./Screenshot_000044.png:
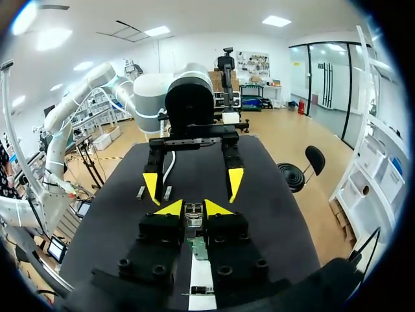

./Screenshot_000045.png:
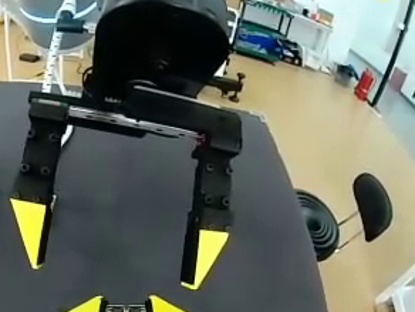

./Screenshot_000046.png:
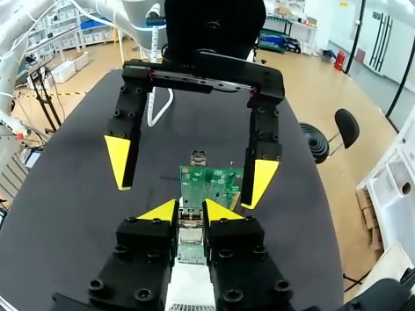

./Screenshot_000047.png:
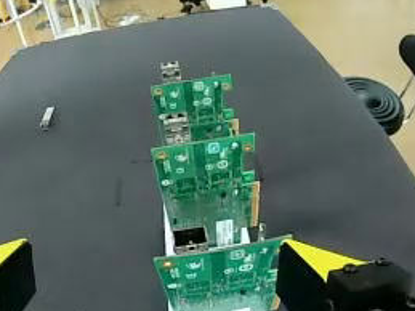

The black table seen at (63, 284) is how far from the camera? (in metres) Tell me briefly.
0.29 metres.

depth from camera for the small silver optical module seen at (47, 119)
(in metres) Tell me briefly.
Depth: 0.49 metres.

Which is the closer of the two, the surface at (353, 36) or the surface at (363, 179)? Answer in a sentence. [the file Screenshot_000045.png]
The nearer one is the surface at (363, 179).

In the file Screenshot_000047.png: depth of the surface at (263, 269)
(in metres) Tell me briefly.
Estimated at 0.17 metres.

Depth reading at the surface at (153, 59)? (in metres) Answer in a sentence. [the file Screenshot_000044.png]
The surface at (153, 59) sits about 3.07 metres away.

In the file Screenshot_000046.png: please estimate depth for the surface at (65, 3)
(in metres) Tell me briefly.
2.28 metres or so.

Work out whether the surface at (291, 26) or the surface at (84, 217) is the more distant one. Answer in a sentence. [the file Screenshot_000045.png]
The surface at (291, 26) is the more distant one.

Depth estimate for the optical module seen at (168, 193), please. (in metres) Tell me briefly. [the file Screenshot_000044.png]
0.40 metres from the camera.

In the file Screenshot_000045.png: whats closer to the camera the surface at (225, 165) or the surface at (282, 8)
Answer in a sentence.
The surface at (225, 165) is the nearer one.

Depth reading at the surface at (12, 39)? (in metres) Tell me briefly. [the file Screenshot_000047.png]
About 3.04 metres from the camera.

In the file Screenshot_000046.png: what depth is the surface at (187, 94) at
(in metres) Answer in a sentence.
Its depth is about 0.53 metres.

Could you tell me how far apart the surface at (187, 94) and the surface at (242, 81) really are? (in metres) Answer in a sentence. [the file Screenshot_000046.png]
My estimate is 0.42 metres.

